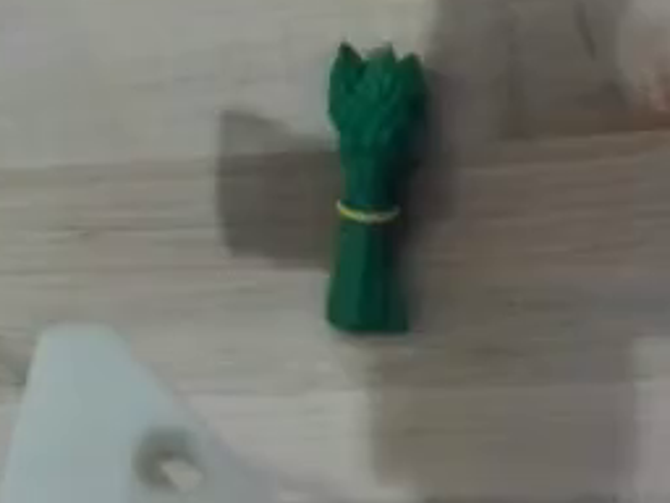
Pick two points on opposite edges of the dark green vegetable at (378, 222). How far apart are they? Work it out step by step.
Real size ≈ 10.0 cm
Edges: (378, 48), (378, 334)
Apparent size = 334 − 48 = 286 px
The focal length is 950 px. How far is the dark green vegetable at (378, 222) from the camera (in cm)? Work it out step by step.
Distance = focal length × real size ÷ apparent size = 950 × 10.0 ÷ 286 = 33.2 cm
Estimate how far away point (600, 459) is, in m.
0.351
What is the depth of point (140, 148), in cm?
35.1
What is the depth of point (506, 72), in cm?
33.6
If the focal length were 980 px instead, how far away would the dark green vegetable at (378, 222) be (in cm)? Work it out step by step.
Distance = focal length × real size ÷ apparent size = 980 × 10.0 ÷ 286 = 34.3 cm
